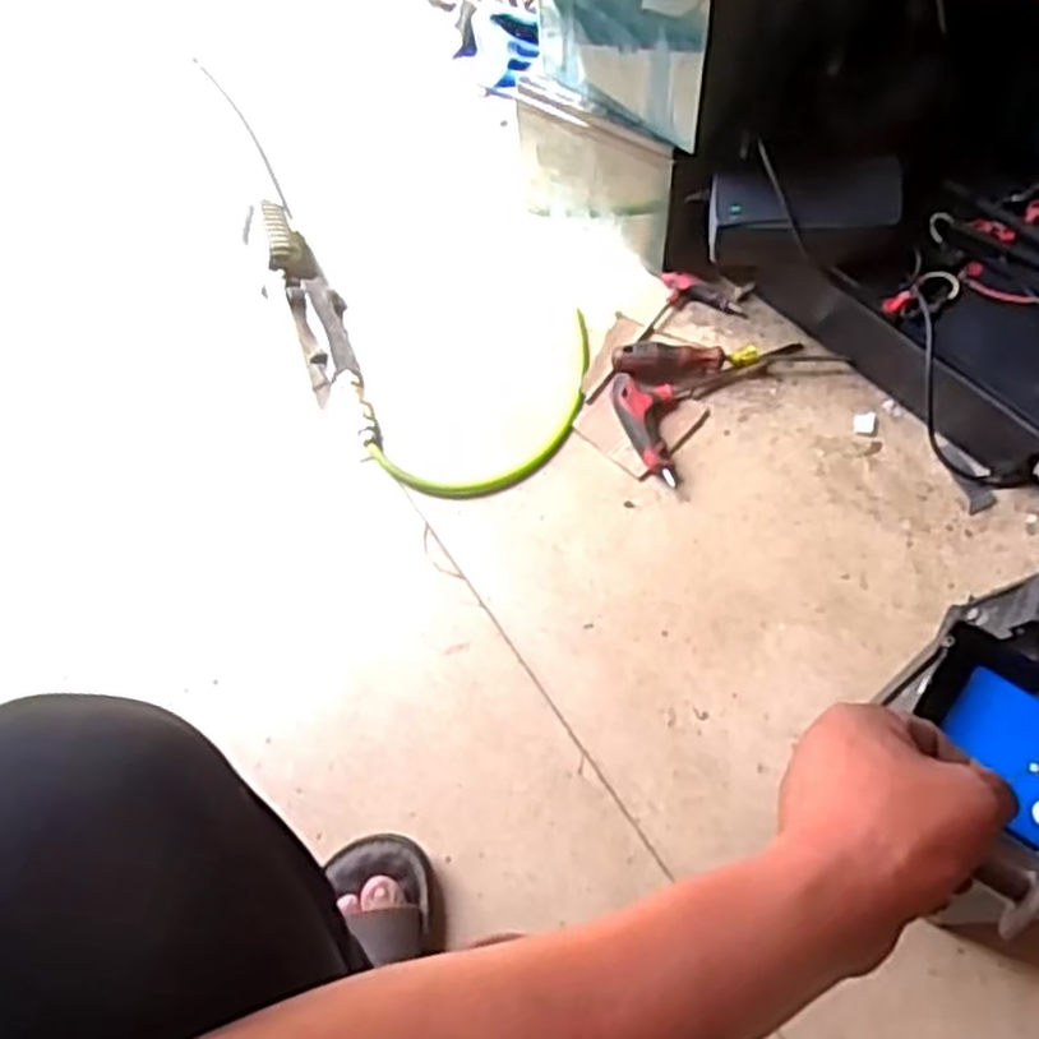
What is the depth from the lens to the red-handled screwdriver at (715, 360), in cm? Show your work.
Opposite edges: (614, 352), (800, 351)
Actual size parallel to the image plane ≈ 18.2 cm
Size in the image = √((800 - 614)² + (352 - 351)²) = 186 px
Focal length ≈ 930 px
Depth = focal length × actual size / size in the image = 930 × 18.2 / 186 = 91.0 cm
